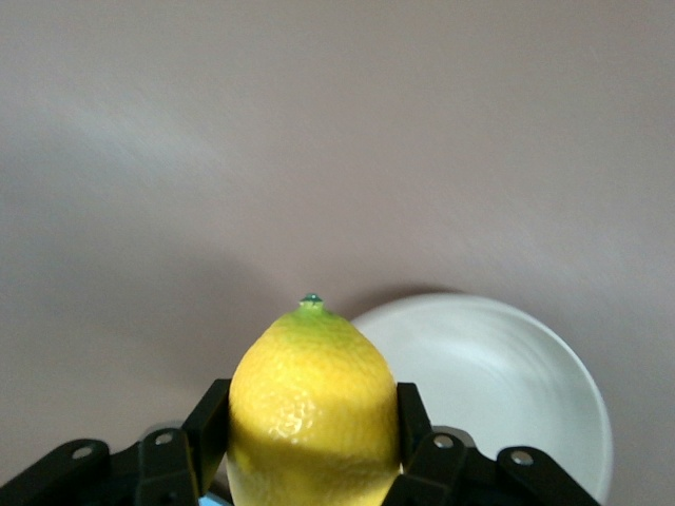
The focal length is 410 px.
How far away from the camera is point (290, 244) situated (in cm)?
24.3

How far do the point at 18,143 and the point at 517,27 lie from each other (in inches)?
11.68

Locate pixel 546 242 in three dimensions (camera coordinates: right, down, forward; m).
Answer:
(0.126, -0.009, 0.248)

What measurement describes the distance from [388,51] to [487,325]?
16.9 centimetres

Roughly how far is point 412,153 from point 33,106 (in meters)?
0.220

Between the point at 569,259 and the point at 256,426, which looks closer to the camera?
the point at 256,426

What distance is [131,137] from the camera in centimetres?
23.5

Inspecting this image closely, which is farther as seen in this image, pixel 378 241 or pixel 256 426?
pixel 378 241

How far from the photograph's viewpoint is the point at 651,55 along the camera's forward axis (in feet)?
0.789

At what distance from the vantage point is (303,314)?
14.9cm

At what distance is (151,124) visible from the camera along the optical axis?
0.770ft

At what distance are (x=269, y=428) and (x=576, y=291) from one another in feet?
0.695

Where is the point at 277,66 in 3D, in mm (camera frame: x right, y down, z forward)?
(-36, -110, 234)

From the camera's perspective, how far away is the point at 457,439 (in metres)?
0.114

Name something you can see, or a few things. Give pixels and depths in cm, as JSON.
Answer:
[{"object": "yellow lemon", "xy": [313, 406], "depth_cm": 12.4}]

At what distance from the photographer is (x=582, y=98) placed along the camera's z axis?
0.241 m

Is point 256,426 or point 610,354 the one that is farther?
point 610,354

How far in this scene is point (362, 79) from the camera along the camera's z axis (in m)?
0.236
